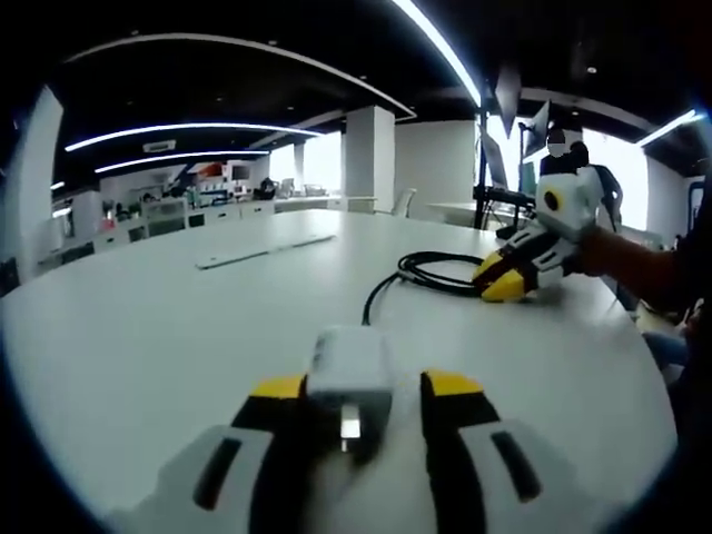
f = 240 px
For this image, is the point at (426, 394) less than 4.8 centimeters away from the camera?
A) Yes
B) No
B
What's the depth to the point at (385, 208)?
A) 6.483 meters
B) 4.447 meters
B
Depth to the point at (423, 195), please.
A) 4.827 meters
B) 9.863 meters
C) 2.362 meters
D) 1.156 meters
A
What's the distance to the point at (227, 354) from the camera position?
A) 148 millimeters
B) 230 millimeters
A
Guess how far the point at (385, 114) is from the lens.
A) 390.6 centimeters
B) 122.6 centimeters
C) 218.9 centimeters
A
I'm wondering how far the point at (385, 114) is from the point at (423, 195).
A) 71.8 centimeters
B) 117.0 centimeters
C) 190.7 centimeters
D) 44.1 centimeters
C
